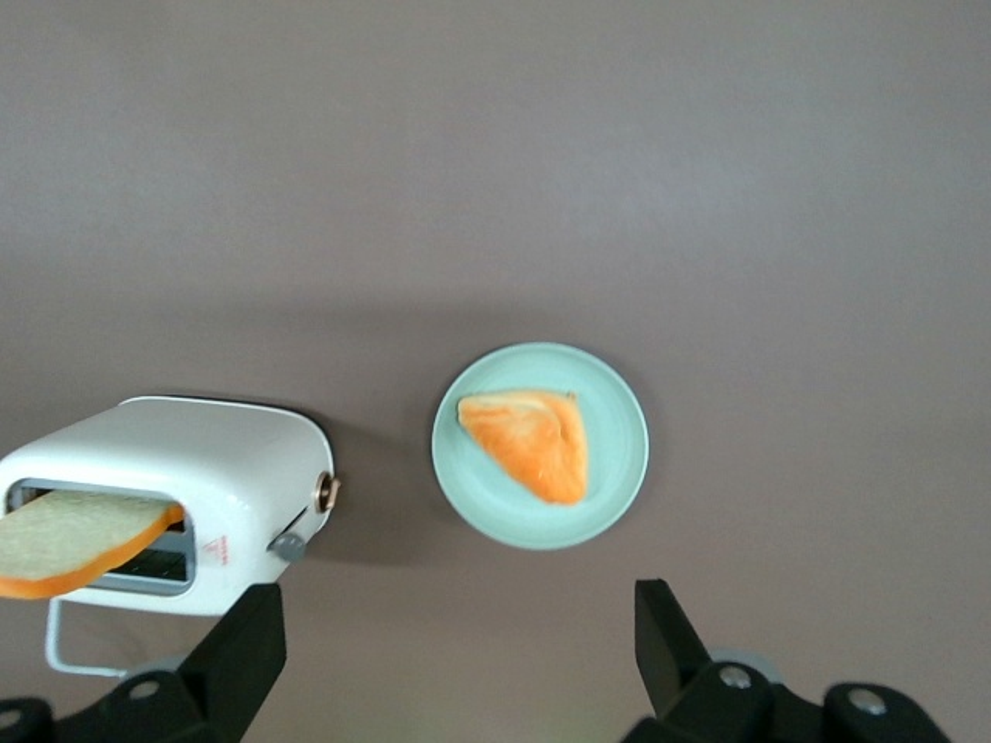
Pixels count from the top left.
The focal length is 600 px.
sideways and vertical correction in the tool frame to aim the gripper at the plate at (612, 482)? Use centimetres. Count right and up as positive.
(11.2, -10.2)
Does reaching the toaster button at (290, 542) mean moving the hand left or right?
left
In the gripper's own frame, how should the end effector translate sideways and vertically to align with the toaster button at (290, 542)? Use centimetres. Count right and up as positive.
(-15.4, -11.4)
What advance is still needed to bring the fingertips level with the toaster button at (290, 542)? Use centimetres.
28.6
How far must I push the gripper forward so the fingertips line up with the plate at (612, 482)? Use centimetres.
40.1
